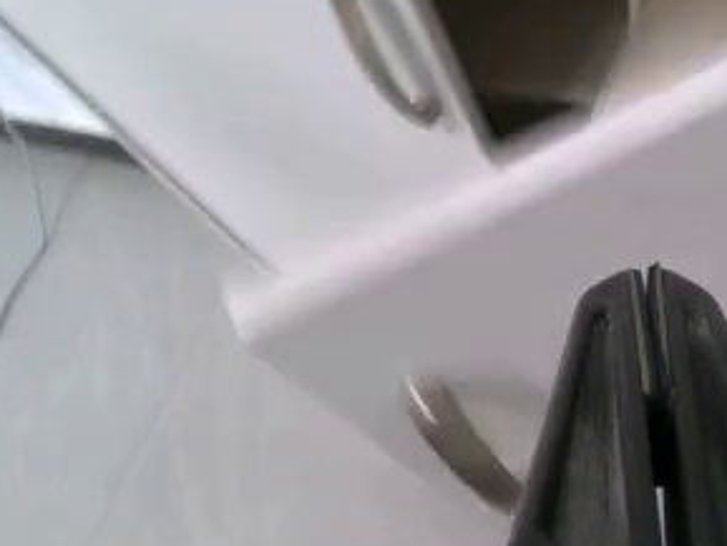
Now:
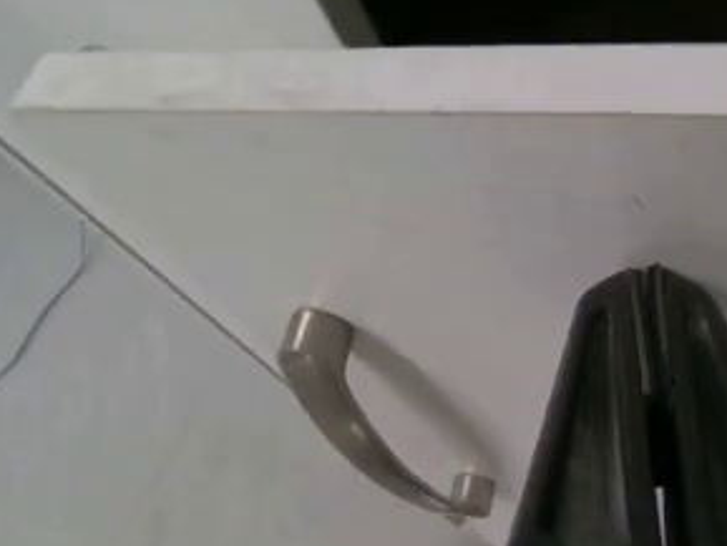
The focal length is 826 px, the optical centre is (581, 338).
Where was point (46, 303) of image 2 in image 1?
[16, 283]
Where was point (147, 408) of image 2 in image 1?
[132, 368]
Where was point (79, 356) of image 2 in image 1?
[57, 328]
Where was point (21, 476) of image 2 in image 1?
[19, 443]
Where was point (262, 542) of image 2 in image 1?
[261, 469]
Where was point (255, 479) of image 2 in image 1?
[246, 416]
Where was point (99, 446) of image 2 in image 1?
[91, 407]
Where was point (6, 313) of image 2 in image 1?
out of view
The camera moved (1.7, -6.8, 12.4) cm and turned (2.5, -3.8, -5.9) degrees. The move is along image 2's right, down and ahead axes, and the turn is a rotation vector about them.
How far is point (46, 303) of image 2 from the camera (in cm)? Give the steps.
Match in image 1: (16, 283)
Lens distortion: small
Without the rotation = (16, 283) rotated by (-2.5, 3.8, 5.9) degrees = (101, 268)
Parallax in x = 101 − 46 = 55 px
Pixels from centre = 101 − 581 = -480 px
Depth = (focal length × move right − pixels from centre × move ahead) / parallax = (826 × 1.7 − (-480) × 12.4) / 55 = (1404.2 − (-5952)) / 55 = 7356.2 / 55 = 133.7 cm
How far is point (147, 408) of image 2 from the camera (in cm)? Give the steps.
Match in image 1: (132, 368)
Lens distortion: small
Without the rotation = (132, 368) rotated by (-2.5, 3.8, 5.9) degrees = (198, 360)
Parallax in x = 198 − 147 = 51 px
Pixels from centre = 198 − 581 = -383 px
Depth = (focal length × move right − pixels from centre × move ahead) / parallax = (826 × 1.7 − (-383) × 12.4) / 51 = (1404.2 − (-4749.2)) / 51 = 6153.4 / 51 = 120.7 cm
